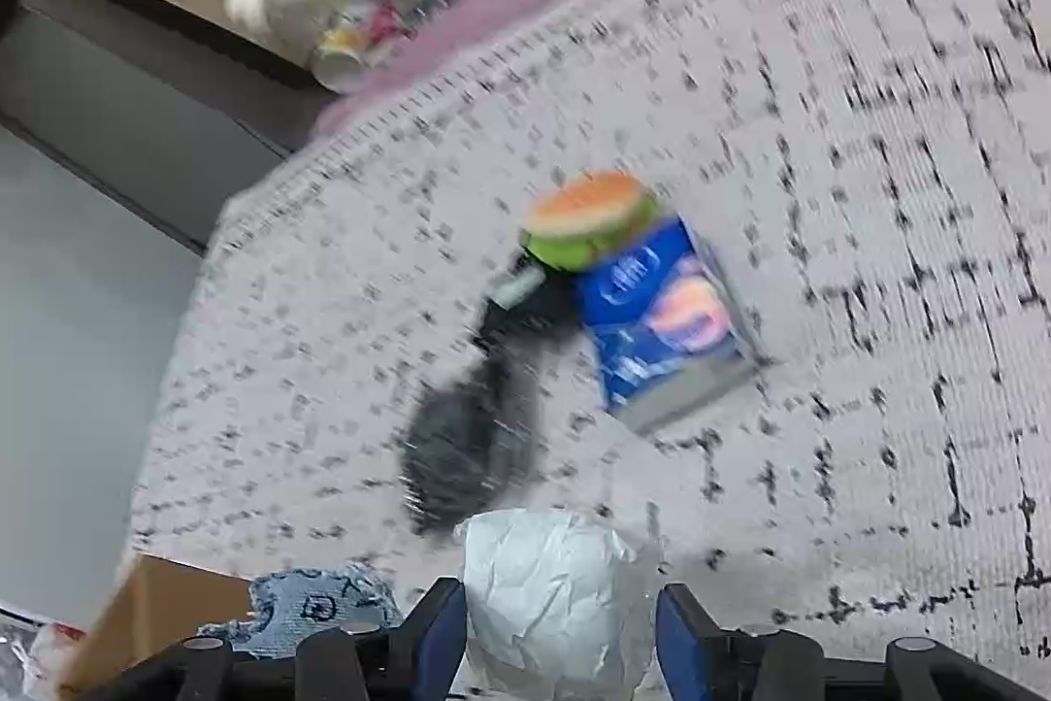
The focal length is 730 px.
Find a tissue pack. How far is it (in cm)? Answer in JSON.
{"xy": [657, 310], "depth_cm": 24.7}
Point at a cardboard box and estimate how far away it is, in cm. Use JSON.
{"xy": [161, 604], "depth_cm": 27.3}
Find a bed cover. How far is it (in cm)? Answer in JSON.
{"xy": [986, 130], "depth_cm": 22.3}
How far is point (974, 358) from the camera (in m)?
0.20
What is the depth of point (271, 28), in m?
0.62
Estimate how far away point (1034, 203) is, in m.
0.20
